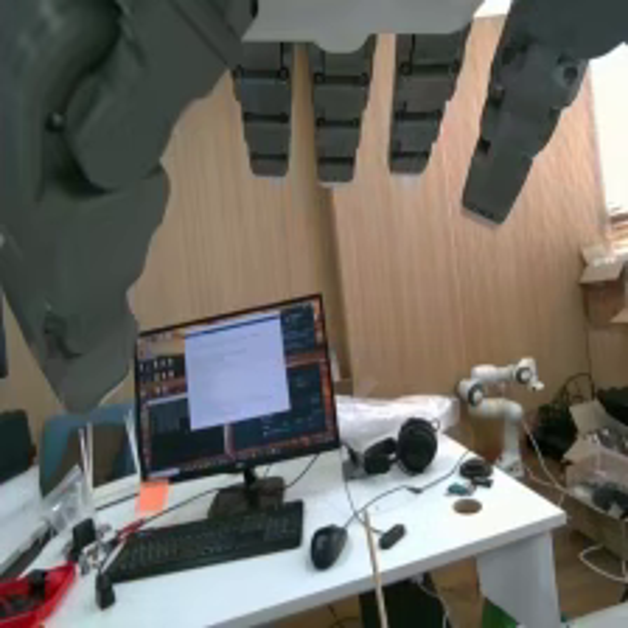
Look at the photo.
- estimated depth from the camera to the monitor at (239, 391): 1031 millimetres.
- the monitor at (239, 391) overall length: 518 millimetres.
